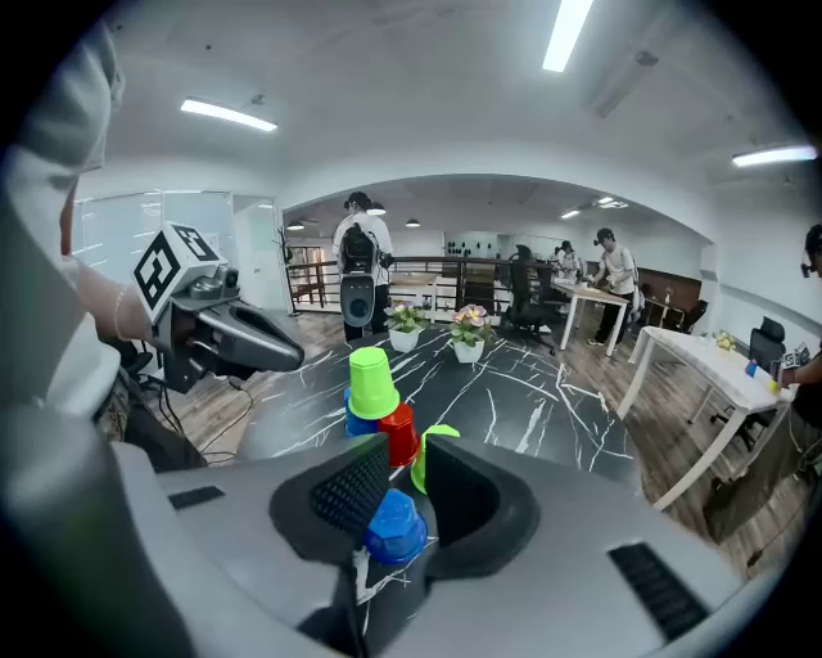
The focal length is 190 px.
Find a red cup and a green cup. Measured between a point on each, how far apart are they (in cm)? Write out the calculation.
Red cup: pixel (403, 442), depth ≈ 24.5 cm
Green cup: pixel (375, 399), depth ≈ 23.8 cm
Gap across the image ≈ 7.4 cm
Depth gap = 24.5 − 23.8 = 0.7 cm
Straight-line distance = √(gap across the image² + depth gap²) = √(7.4² + 0.7²) = 7.4 cm
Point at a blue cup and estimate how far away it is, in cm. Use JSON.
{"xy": [357, 426], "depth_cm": 28.7}
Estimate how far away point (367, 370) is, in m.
0.225
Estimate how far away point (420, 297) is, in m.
1.917
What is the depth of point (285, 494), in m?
0.045
